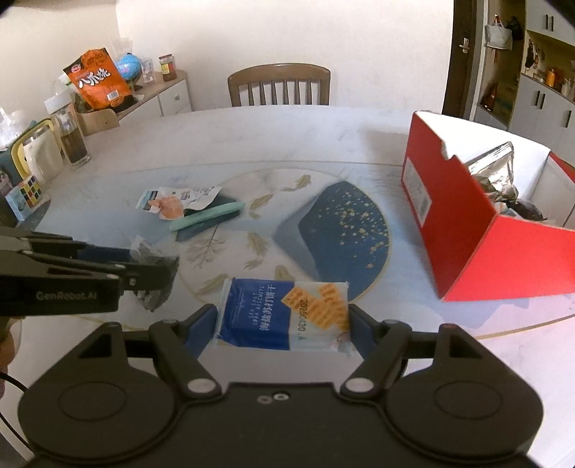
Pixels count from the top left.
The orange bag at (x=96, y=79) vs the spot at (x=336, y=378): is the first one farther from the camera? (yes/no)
yes
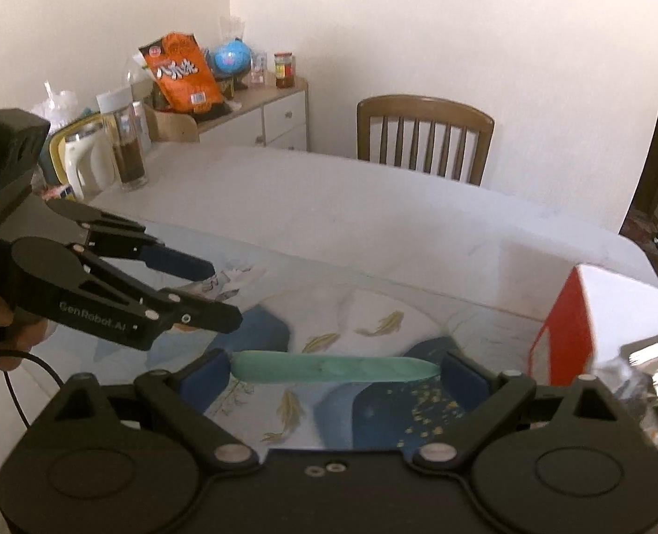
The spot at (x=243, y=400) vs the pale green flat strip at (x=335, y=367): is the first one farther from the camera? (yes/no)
yes
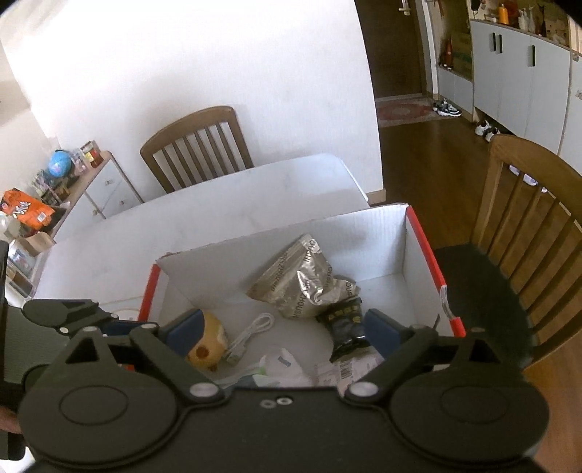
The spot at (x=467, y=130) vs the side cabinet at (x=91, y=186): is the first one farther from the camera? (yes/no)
yes
